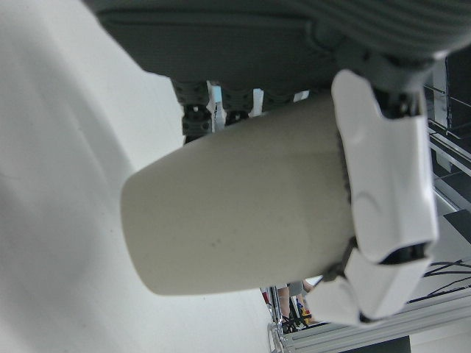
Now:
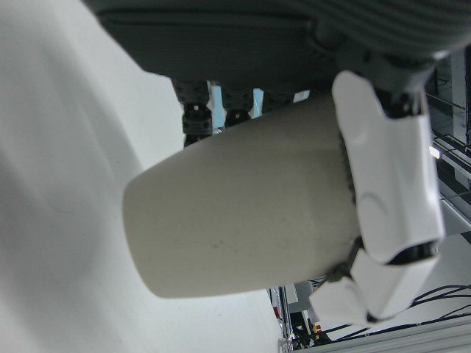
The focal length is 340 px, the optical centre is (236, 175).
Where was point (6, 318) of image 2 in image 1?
out of view
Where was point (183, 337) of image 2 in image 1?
[163, 323]
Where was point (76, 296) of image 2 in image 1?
[26, 276]
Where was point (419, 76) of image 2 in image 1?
on the gripper
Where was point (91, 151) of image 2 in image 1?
[45, 114]
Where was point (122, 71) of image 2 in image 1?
[85, 35]
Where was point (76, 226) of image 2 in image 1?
[25, 197]
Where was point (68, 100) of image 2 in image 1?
[15, 55]
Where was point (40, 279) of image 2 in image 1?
out of view
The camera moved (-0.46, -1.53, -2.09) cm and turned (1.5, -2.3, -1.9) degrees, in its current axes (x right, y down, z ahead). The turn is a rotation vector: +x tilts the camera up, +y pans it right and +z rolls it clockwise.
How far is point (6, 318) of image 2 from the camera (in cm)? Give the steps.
Same point in image 1: out of view, so can't triangulate
Depth ≈ 11.8 cm
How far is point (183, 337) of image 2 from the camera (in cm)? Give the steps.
Same point in image 1: (163, 323)
Lens distortion: small
With the camera's turn undone = (163, 323) rotated by (-1.5, 2.3, 1.9) degrees = (171, 330)
Shift in x = 171 - 183 = -12 px
Pixels from centre = 171 - 236 = -65 px
Depth = (focal length * move right - pixels from centre * move ahead) / shift = (340 * (-0.46) - (-65) * (-2.09)) / (-12) = (-156.4 - 135.85) / (-12) = -292.25 / (-12) = 24.4 cm
